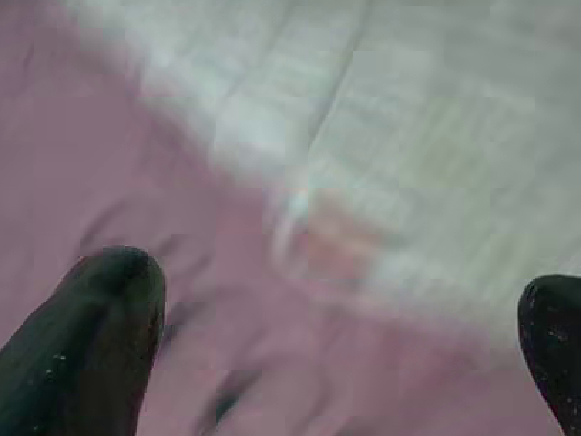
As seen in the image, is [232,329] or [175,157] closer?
[232,329]

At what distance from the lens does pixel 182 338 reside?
25.7 cm

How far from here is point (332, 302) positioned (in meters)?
0.26

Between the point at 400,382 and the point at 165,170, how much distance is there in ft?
0.75

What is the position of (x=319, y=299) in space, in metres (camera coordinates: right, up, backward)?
(0.013, -0.037, -0.262)

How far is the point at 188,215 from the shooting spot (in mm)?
332

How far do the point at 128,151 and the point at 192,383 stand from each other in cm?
23.3

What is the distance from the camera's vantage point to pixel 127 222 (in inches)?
13.61

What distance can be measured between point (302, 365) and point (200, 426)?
1.81 inches

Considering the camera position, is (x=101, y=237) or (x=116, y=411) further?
(x=101, y=237)

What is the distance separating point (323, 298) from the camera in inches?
10.34

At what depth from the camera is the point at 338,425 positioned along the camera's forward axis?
0.667 feet

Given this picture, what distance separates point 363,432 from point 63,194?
0.923 ft

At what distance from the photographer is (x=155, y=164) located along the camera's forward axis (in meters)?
0.39

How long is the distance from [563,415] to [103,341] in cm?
7.0

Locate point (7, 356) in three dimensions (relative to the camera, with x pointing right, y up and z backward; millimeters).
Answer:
(-33, -16, -67)

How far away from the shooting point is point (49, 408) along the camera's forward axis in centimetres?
6.0

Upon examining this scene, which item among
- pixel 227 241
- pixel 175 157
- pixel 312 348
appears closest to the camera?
pixel 312 348

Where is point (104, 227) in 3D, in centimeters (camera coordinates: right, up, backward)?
(-11.1, -0.6, -34.8)

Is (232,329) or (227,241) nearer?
(232,329)

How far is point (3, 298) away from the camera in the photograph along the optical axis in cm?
30.9

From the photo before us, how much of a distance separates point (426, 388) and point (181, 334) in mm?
111

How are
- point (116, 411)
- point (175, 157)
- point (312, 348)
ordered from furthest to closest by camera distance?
point (175, 157), point (312, 348), point (116, 411)
